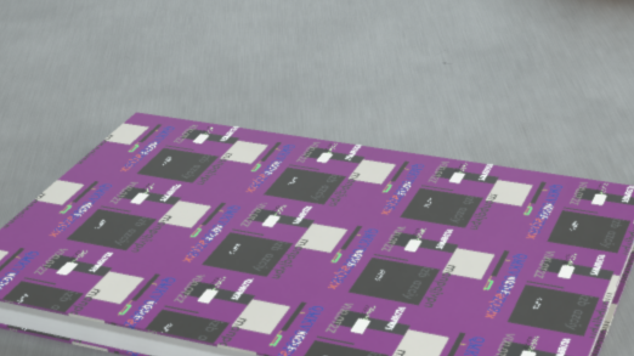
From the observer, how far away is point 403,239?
1.566ft

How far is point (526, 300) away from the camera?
0.442m

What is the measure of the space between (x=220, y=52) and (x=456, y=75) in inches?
4.34

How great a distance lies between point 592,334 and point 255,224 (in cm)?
12.5

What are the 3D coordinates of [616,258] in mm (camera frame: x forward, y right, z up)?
(463, 97, -26)

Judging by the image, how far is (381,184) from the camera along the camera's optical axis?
0.513 metres

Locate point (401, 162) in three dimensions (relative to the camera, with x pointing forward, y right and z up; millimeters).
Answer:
(528, 31, 6)

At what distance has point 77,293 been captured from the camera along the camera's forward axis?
0.452m

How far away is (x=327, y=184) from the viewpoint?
20.24 inches

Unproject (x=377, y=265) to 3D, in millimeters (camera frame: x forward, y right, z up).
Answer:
(463, 19, -28)

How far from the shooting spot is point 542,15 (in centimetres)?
68.7

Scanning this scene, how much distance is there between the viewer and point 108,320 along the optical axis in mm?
438

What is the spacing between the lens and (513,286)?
45.0cm

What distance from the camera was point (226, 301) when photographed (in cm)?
44.6
